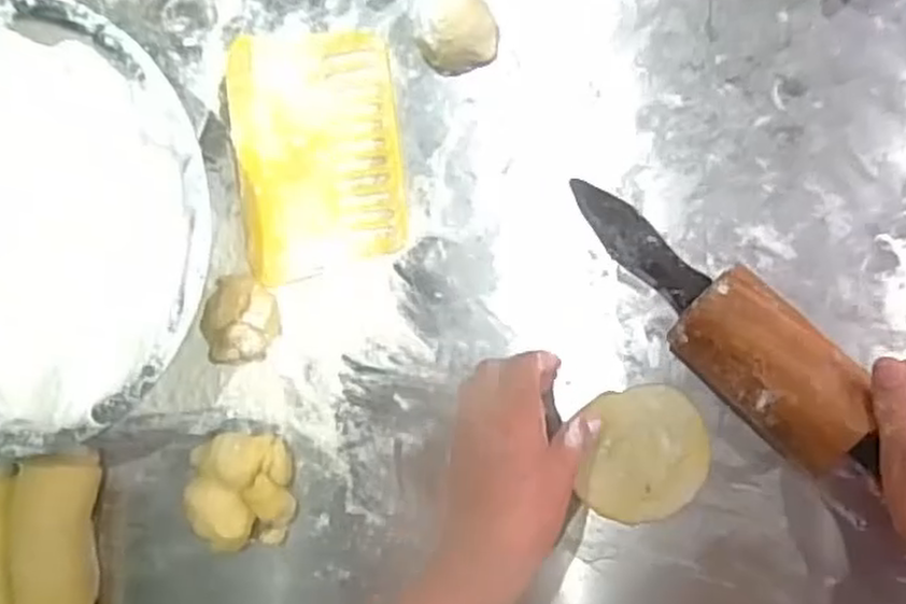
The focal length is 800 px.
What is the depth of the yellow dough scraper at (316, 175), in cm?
54.1
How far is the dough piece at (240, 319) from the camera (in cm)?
54.3
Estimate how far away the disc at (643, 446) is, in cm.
51.3
